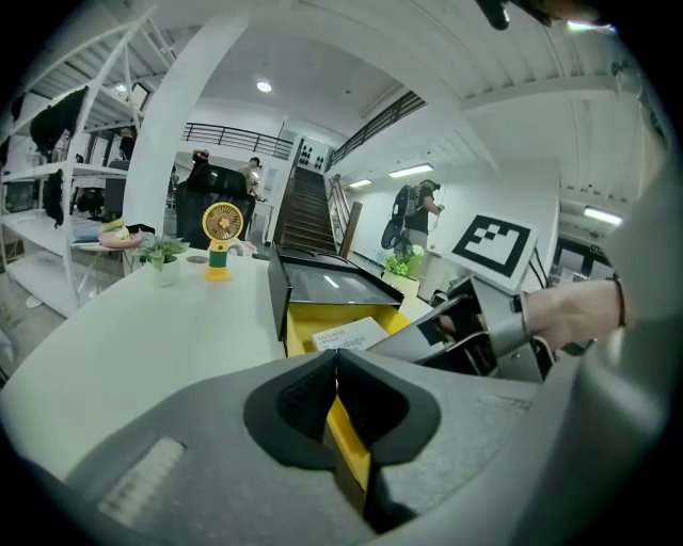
Along the viewing direction, how far away is the point at (242, 155)?
A) 2.65 metres
B) 4.77 metres
C) 1.48 metres
Answer:
B) 4.77 metres
Is the point at (329, 262) nearer to the camera than the point at (469, 204), or the other way round?
A) the point at (469, 204)
B) the point at (329, 262)
Answer:
B) the point at (329, 262)
Camera distance of the point at (280, 284)?
A) 0.21 metres
B) 0.49 metres
C) 0.33 metres
Answer:
A) 0.21 metres
In terms of depth, which comes first from the camera: the point at (311, 128) or the point at (425, 166)?
A) the point at (311, 128)
B) the point at (425, 166)
Answer:
B) the point at (425, 166)
Range to the point at (210, 221)?
A) 0.25 metres
B) 0.38 metres
Answer:
A) 0.25 metres
What's the straight distance from the point at (242, 155) over to the point at (210, 221)?
A) 7.01 metres
B) 4.28 metres
Answer:
A) 7.01 metres
